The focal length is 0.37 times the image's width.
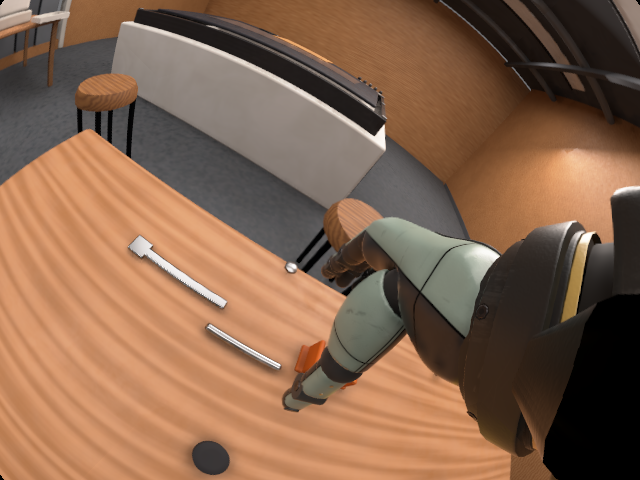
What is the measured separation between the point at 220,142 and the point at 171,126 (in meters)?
0.47

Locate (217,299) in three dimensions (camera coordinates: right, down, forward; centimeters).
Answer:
(-15.8, 9.2, 33.9)

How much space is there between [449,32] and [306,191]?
17.360ft

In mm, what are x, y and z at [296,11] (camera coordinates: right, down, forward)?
(-544, -5290, 3721)

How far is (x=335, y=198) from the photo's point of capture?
185.5 cm

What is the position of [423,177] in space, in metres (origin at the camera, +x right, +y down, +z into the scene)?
(2.179, -1.316, 4.599)

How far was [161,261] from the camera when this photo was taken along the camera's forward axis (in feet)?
1.05

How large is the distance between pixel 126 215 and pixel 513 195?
14.946ft

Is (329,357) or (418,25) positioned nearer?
(329,357)

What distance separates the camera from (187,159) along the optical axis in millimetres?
1467

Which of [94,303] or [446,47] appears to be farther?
[446,47]

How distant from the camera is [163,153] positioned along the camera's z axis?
1373mm

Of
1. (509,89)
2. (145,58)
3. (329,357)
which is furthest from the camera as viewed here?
(509,89)

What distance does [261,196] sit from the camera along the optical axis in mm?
1642

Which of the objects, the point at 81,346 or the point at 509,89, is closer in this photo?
the point at 81,346

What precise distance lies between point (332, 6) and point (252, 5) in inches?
79.42

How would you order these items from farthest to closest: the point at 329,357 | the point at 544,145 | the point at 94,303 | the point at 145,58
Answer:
the point at 544,145 → the point at 145,58 → the point at 94,303 → the point at 329,357

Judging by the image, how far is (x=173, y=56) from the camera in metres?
1.29

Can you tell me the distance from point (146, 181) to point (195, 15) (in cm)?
243.7

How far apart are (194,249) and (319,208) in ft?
5.18

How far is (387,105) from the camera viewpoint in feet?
15.86

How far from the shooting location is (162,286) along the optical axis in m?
0.31

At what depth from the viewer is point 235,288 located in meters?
0.38
